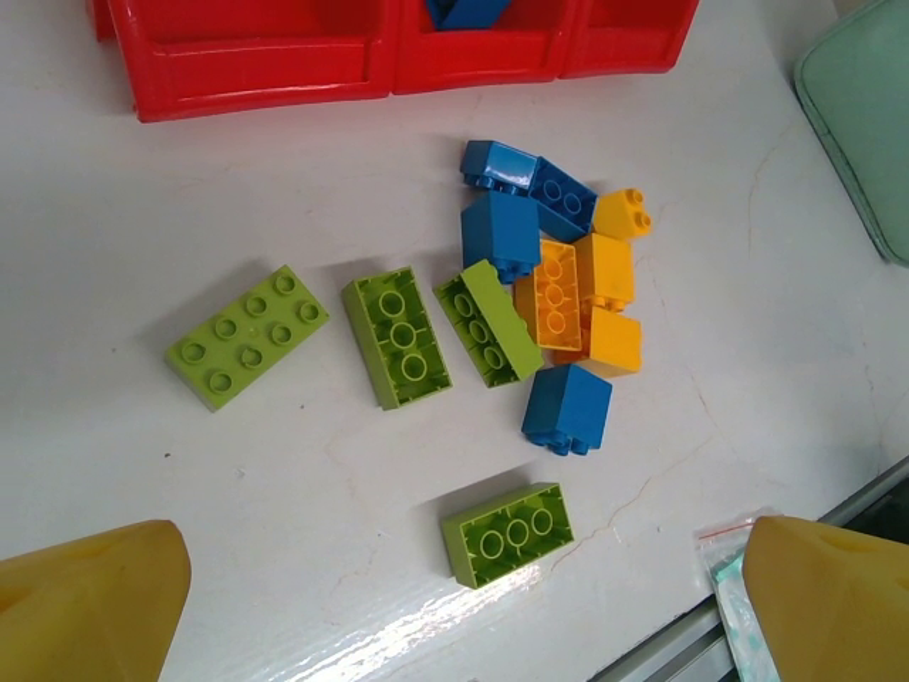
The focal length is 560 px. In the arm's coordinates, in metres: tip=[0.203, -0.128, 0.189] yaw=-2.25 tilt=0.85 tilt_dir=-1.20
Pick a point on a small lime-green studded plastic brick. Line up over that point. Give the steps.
Small lime-green studded plastic brick: at (509, 533)
Where the gripper would land: (264, 514)
Gap right in the image: about 0.113 m
Gap up in the image: about -0.011 m
Image right, in the arm's axes = (cos(yaw), sin(yaw)) = (cos(-2.25), sin(-2.25)) = (-0.628, -0.778)
Image up, in the arm's axes = (-sin(yaw), cos(yaw)) = (0.778, -0.628)
Move = gap right * image right + gap up * image up = 0.113 * (-0.628, -0.778) + (-0.011) * (0.778, -0.628) = (-0.080, -0.081) m
New position = tip + move = (0.203, -0.128) + (-0.080, -0.081) = (0.123, -0.209) m
Distance to move = sqrt((-0.080)^2 + (-0.081)^2) = 0.114 m
Lined up before moving (within 0.02 m)? 0.114 >= 0.02, so no
